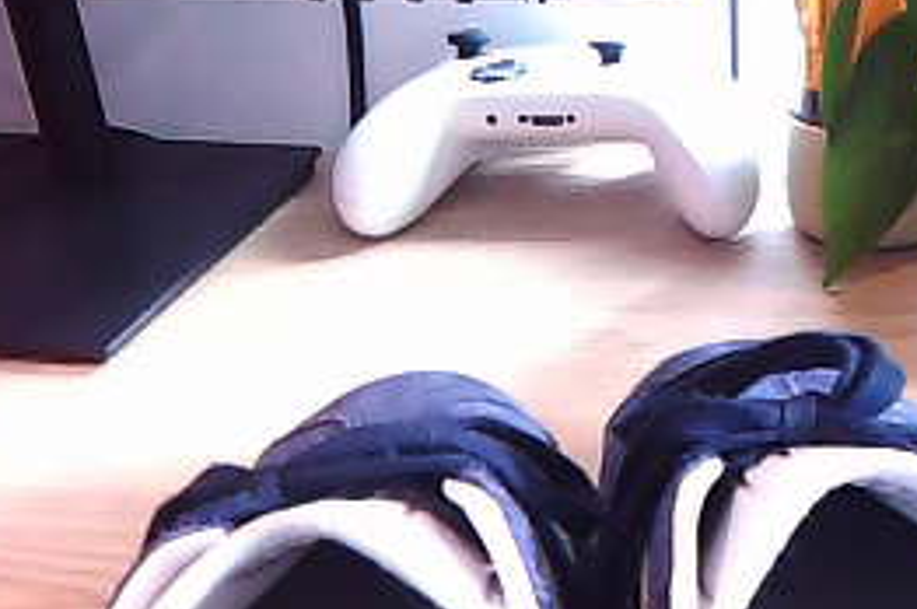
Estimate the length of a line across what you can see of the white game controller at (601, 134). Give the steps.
Actual size ≈ 14.4 cm
Edges: (351, 134), (743, 134)
Apparent size = 743 - 351 = 392 px
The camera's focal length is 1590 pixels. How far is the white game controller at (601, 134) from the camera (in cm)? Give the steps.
Depth = focal length × actual size / apparent size = 1590 × 14.4 / 392 = 58.4 cm
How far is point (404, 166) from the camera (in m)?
0.580
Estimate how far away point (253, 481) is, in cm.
27.9
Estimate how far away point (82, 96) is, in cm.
61.6
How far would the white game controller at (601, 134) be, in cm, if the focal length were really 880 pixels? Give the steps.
Depth = focal length × actual size / apparent size = 880 × 14.4 / 392 = 32.3 cm
